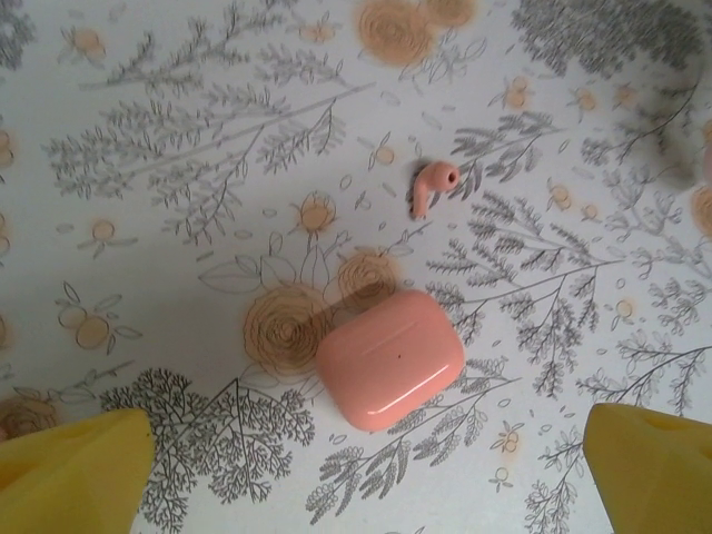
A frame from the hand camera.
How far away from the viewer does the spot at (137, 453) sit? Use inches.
3.4 inches

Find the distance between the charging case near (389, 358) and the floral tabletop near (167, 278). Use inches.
3.9 inches

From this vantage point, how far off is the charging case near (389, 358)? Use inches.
6.8 inches

